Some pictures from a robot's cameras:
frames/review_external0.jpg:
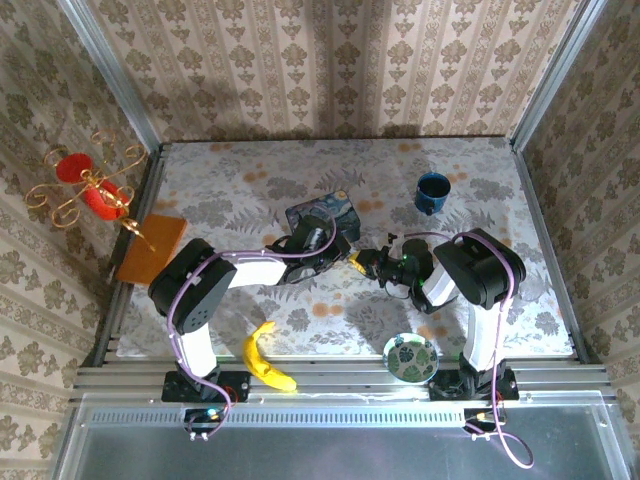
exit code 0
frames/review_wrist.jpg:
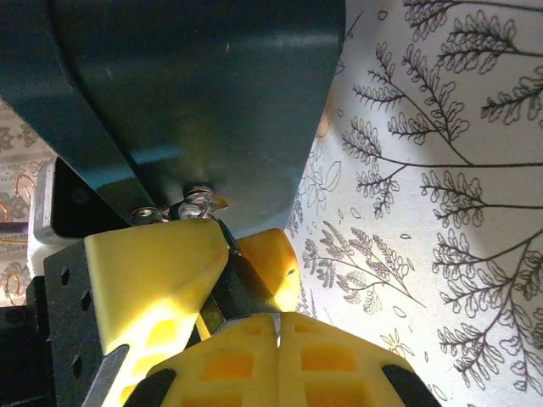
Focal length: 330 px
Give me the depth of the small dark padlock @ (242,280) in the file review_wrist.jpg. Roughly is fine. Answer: It's 10 centimetres away.
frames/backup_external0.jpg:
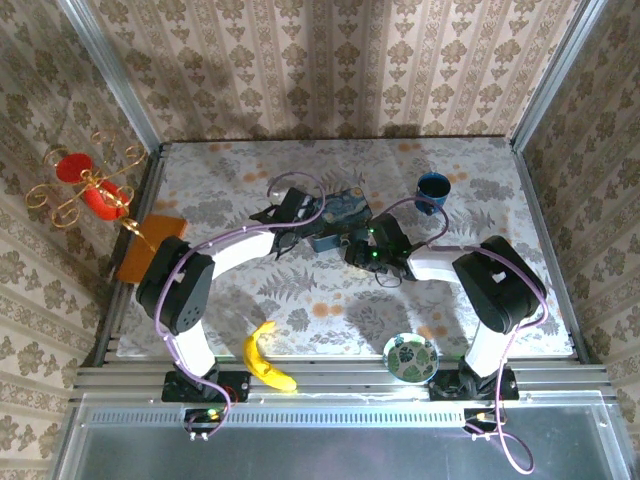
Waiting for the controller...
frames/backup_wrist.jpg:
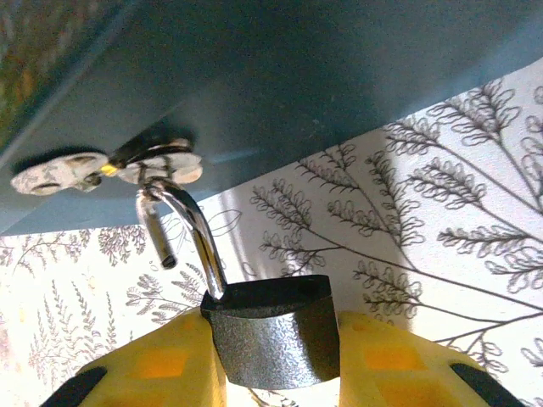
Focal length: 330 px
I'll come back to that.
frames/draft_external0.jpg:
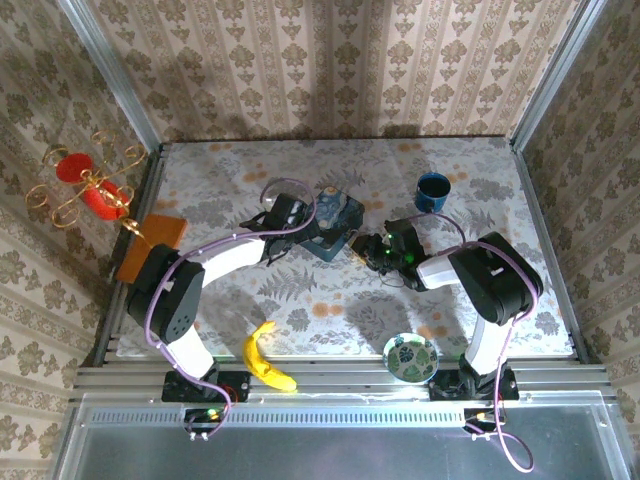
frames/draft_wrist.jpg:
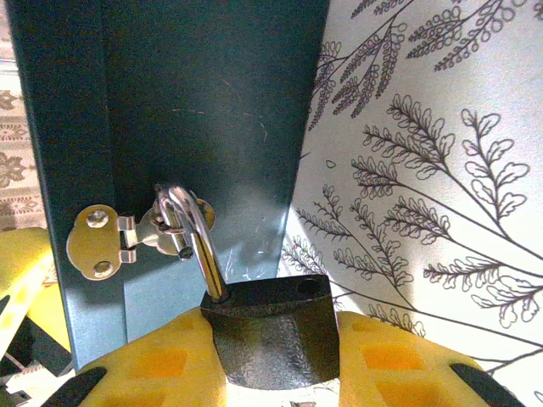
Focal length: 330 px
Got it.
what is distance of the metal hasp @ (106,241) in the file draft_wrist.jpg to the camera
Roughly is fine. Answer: Roughly 9 centimetres from the viewpoint.
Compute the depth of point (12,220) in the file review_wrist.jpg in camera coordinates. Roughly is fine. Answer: I'd say 66 centimetres.
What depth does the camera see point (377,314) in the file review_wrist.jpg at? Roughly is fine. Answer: 12 centimetres.
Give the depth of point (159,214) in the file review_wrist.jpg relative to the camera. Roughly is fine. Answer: Approximately 12 centimetres.
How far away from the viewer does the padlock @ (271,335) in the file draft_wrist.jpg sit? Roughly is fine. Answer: The depth is 8 centimetres.
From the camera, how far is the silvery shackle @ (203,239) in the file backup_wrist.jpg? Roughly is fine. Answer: Roughly 8 centimetres.
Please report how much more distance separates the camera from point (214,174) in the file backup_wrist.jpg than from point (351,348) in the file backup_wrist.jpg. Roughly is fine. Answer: It's 3 centimetres deeper.
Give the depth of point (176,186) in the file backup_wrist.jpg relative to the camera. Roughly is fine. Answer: The camera is 8 centimetres from point (176,186) in the file backup_wrist.jpg.
